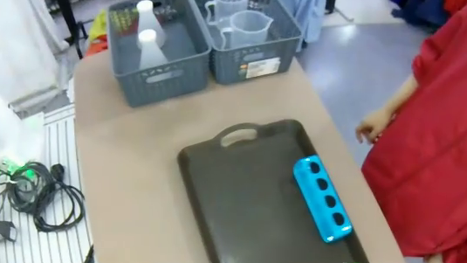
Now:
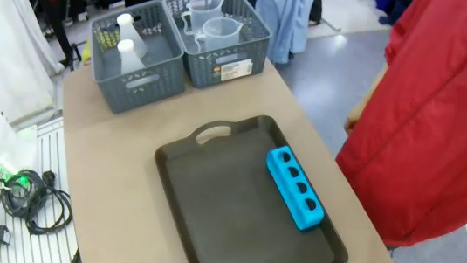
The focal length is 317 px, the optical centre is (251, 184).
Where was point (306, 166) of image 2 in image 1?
[334, 178]
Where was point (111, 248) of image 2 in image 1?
[130, 255]
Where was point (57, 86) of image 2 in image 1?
[61, 65]
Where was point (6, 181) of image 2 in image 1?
[12, 174]
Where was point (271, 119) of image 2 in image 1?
[298, 124]
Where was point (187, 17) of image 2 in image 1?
[211, 7]
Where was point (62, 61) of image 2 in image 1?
[67, 39]
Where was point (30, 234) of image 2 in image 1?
[38, 231]
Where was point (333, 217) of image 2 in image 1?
[359, 232]
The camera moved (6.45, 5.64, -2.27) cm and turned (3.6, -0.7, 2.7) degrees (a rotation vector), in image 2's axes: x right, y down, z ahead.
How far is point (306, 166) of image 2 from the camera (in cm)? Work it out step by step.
Same point in image 1: (334, 178)
Lens distortion: small
Without the rotation = (334, 178) rotated by (-3.6, 0.7, -2.7) degrees = (338, 194)
Disparity in x = 338 - 306 = 32 px
Pixels from centre = 338 - 251 = 87 px
Depth = (focal length * move right - pixels from centre * move ahead) / disparity = (317 * 6.45 - 87 * (-2.27)) / 32 = (2044.65 - (-197.49)) / 32 = 2242.14 / 32 = 70.1 cm
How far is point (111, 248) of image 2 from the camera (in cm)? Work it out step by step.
Same point in image 1: (130, 255)
Lens distortion: too large to triangulate
Estimated depth: about 59.5 cm
